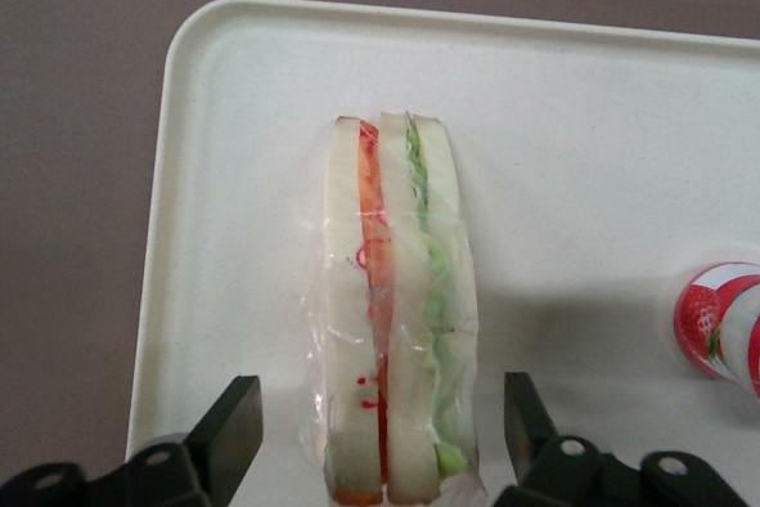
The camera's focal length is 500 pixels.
How far in front of the tool tip does the cream tray at (x=617, y=174) sit along the gripper's axis, ignoring sideways offset?
a) 0.039 meters b) 0.060 meters
-> b
Test item: indicate whether the small strawberry-labelled cup at (x=752, y=333) is located left or right of the gripper.
a) right b) left
-> a
Work out where to send the fingers, relative to themselves, to reach the sandwich at (x=392, y=314).
a) 0.006 meters right, 0.025 meters up, 0.018 meters back b) 0.006 meters right, 0.025 meters down, 0.018 meters back
-> a
Relative to my gripper, is the cream tray at (x=617, y=174) on the left or the right?
a) right b) left
-> a
How far is the small strawberry-labelled cup at (x=752, y=333) from me, looking through this camera?
a) 0.157 meters b) 0.293 meters
-> a
